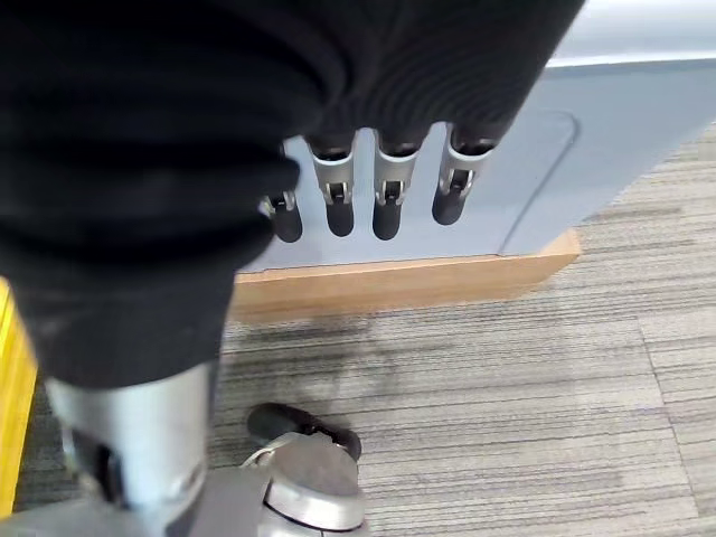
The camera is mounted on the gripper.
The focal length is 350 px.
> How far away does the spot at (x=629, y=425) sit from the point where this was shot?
21.0 inches
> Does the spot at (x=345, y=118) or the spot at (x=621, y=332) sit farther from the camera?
The spot at (x=621, y=332)
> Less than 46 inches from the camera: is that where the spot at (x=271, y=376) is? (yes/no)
Yes
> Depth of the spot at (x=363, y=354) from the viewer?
23.4 inches
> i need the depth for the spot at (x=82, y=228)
2.4 inches
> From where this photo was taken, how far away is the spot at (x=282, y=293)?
18.7 inches
